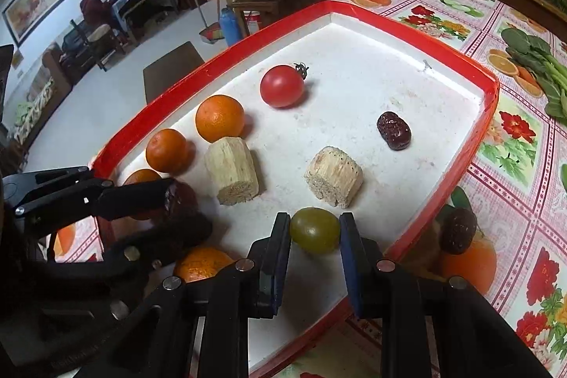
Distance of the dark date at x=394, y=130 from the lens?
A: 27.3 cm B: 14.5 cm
B
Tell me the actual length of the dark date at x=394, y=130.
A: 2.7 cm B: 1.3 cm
A
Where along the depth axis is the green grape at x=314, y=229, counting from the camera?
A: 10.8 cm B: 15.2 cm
A
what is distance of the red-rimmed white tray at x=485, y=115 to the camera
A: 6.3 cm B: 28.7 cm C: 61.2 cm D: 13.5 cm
D
